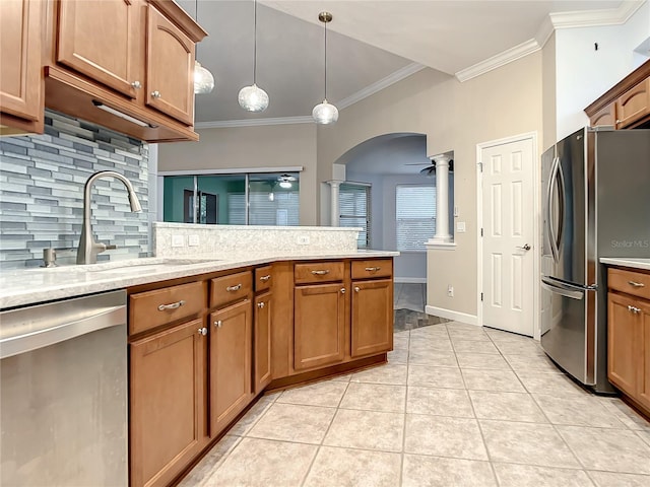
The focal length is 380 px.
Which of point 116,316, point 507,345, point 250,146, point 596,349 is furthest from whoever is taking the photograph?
point 250,146

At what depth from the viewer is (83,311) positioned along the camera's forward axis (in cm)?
100

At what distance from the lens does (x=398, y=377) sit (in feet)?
8.70

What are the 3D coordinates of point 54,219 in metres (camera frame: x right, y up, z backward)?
(-1.18, 0.10, -1.65)

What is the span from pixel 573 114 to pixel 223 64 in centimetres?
392

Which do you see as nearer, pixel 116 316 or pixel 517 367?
pixel 116 316

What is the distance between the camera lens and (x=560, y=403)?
224cm

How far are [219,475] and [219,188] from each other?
6462mm

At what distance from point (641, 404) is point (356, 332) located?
1612 millimetres

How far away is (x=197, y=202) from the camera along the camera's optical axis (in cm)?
741

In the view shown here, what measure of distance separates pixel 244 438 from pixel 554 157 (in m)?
2.74

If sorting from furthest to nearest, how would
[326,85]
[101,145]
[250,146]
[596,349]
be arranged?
[250,146] > [326,85] > [596,349] > [101,145]

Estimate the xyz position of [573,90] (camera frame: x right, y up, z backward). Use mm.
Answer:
(2167, 1334, -3305)

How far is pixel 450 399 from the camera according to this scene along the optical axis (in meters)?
2.31

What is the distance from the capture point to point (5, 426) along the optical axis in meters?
0.83

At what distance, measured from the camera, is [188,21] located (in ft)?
6.39

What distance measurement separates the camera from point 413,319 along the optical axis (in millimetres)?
4574

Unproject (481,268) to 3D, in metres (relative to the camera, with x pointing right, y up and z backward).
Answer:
(1.74, -0.28, -4.20)

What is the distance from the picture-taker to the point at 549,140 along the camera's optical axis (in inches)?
135

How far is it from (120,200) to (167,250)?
42 centimetres

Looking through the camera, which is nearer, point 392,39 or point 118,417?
point 118,417

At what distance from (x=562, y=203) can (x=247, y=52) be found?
374cm

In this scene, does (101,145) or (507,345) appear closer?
(101,145)
